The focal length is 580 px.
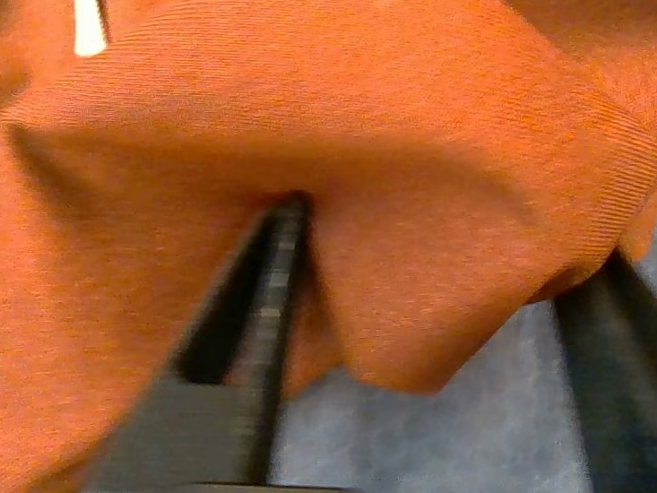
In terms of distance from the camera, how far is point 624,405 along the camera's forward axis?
0.080m

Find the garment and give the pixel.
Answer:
[413,259]

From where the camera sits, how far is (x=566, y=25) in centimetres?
12.5

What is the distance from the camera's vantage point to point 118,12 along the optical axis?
14.1 cm

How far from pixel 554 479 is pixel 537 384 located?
0.021 metres

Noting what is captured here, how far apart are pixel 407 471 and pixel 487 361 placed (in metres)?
0.031

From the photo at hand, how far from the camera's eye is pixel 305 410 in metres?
0.138

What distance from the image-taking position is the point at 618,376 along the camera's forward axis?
8.3 cm

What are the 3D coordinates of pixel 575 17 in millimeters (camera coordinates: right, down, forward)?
(56, -52, 125)

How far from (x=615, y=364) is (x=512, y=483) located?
0.187 feet

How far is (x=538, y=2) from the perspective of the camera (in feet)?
0.424

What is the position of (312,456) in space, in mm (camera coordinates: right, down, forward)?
(-3, 48, 135)

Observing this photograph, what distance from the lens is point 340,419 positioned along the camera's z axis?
13.7cm

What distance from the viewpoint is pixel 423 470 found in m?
0.132

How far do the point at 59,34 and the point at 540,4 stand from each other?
0.117 metres
